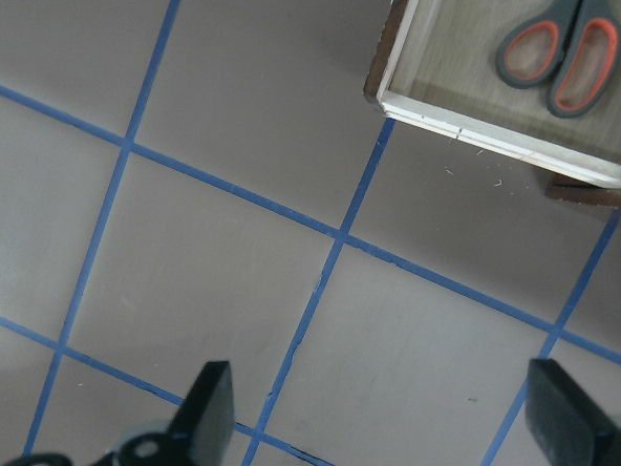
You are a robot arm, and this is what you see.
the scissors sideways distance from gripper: Right by 13 cm.
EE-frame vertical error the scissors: Up by 14 cm.
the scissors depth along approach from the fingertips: 19 cm.
